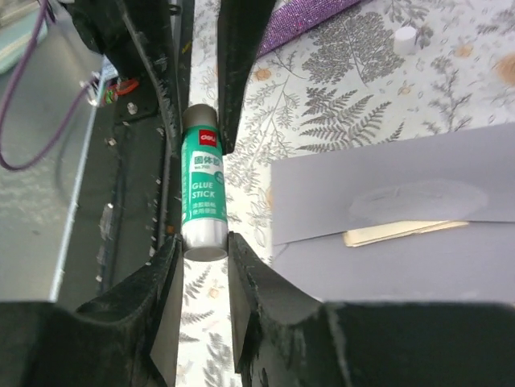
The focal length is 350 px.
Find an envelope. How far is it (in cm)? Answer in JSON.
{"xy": [463, 176], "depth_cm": 28.8}
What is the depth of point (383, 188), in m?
0.309
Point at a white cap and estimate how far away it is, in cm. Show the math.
Location: (406, 32)
Edges: (405, 27), (405, 54)
Span in the image = 54 - 27 = 27 px
Real span ≈ 2.7 cm
Depth = focal length * real span / span in the image = 350 * 2.7 / 27 = 35.0 cm
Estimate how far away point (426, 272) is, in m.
0.267
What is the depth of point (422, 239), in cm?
27.9
